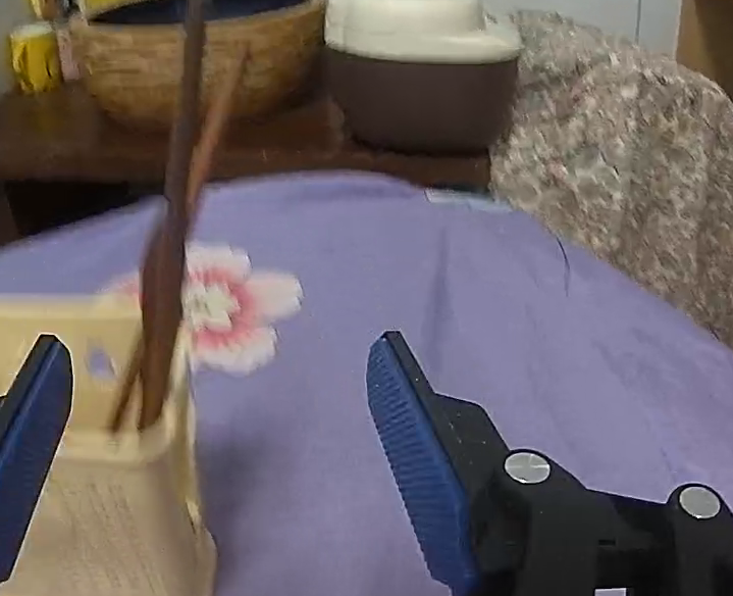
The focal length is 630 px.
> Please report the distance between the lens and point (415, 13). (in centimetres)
It's about 60.6 cm away.
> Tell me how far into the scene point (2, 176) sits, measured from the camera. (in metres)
Roughly 0.737 m.
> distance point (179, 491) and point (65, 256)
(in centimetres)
37.6 cm
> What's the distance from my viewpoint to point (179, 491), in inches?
8.1 in.
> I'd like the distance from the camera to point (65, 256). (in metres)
It's about 0.507 m away.
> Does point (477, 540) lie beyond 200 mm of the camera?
no
